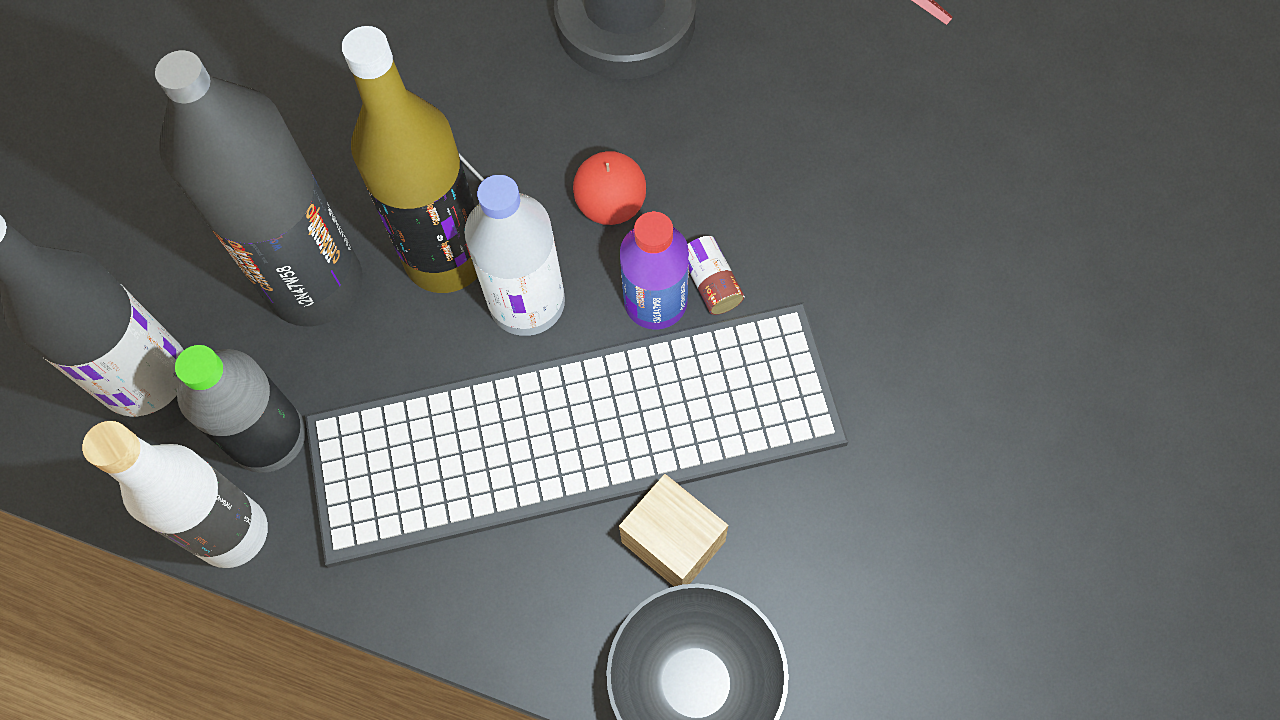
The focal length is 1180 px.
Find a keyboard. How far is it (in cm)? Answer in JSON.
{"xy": [569, 433], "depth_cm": 97.3}
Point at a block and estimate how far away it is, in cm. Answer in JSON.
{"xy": [673, 532], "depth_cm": 90.2}
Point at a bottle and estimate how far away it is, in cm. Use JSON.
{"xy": [179, 495], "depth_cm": 81.7}
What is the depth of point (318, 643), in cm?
154.4
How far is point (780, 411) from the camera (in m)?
0.98
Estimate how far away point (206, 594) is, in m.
1.57
